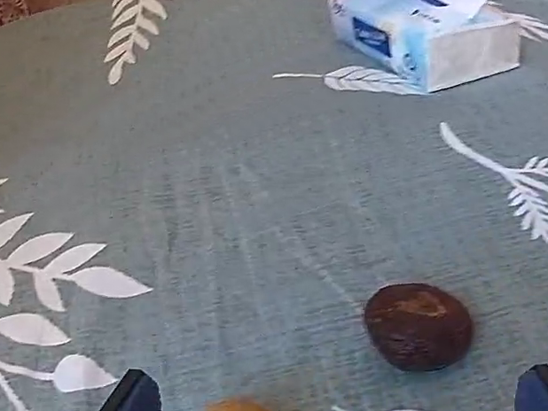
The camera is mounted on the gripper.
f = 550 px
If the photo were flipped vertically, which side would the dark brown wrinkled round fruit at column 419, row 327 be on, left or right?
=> Right
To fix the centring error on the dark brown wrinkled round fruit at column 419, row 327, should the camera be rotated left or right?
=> Right
